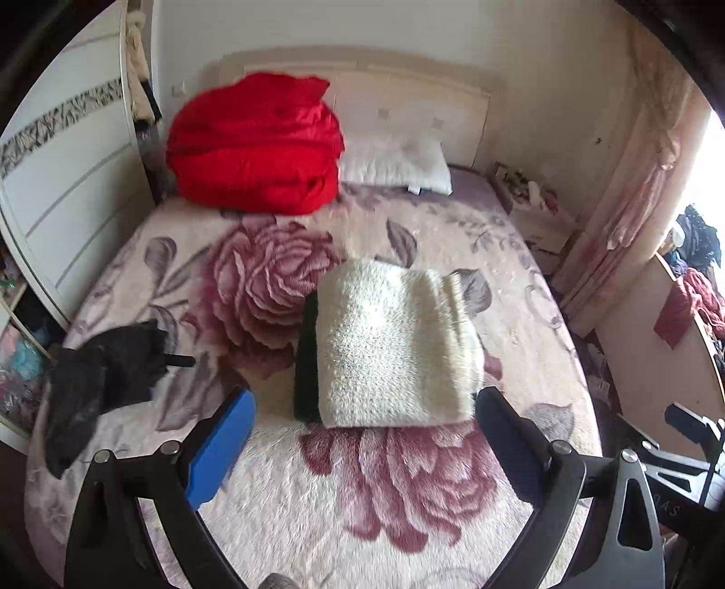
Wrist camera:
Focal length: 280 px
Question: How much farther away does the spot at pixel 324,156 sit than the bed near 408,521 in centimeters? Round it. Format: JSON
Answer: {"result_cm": 40}

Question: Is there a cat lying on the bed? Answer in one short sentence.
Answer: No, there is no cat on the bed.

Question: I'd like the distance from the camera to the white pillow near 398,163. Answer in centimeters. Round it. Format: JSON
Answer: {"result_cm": 94}

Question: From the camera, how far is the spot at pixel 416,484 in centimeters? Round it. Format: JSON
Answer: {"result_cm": 34}

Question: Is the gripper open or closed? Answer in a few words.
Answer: The gripper is open.

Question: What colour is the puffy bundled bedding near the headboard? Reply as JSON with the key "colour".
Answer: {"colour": "red"}

